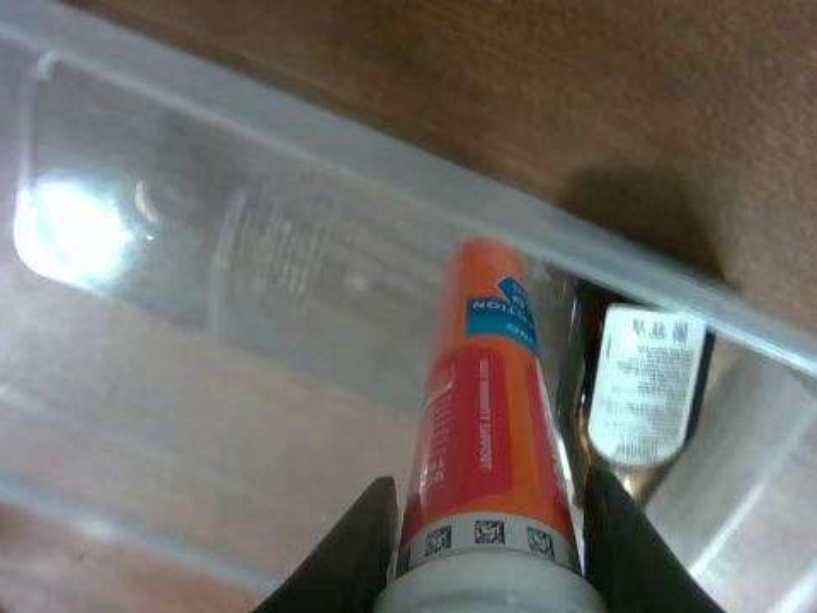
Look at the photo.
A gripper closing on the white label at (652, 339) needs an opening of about 1.4 inches.
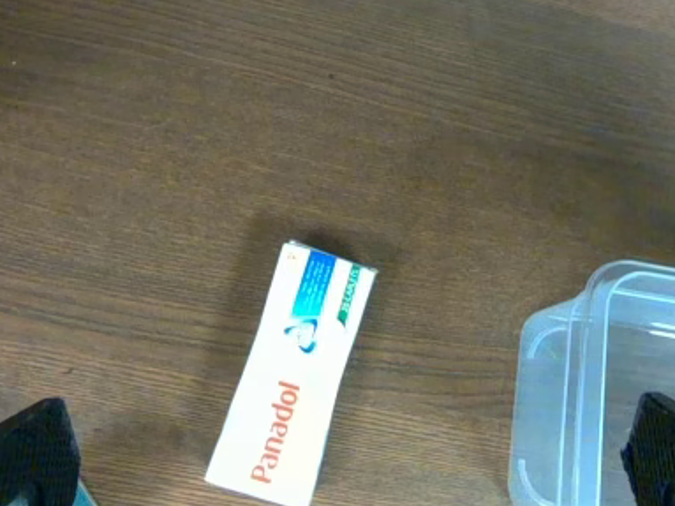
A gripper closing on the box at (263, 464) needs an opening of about 1.8 inches.
